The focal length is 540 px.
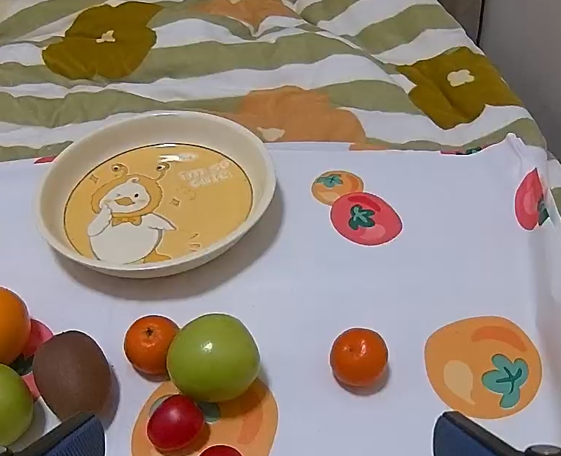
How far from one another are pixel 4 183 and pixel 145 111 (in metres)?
0.422

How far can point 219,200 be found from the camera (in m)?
0.463

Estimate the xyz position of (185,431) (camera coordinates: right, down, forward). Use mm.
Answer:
(-56, 119, 303)

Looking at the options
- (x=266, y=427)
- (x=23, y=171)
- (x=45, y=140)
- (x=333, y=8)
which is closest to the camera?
(x=266, y=427)

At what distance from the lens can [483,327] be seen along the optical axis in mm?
381

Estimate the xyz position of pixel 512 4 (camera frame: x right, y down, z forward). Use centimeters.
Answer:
(60.0, -59.4, 125.6)

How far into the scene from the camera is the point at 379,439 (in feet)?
1.049

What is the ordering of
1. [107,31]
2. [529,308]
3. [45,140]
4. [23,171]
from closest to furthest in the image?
1. [529,308]
2. [23,171]
3. [45,140]
4. [107,31]

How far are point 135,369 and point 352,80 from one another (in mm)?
688

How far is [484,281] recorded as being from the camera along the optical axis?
0.413 m

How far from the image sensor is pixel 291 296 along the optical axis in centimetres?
40.0

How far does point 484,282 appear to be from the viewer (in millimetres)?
411

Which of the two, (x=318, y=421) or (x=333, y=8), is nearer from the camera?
(x=318, y=421)

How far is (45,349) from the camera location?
1.066 ft

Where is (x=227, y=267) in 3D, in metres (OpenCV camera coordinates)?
(-0.041, 0.030, 0.418)

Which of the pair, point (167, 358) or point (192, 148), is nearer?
point (167, 358)

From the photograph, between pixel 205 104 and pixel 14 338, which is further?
pixel 205 104

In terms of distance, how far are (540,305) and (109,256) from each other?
13.25 inches

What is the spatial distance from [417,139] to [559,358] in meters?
0.541

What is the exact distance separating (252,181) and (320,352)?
17.2 cm

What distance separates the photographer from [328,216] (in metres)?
0.459

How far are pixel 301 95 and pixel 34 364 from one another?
0.682 meters

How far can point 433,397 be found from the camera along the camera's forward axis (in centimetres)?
34.0
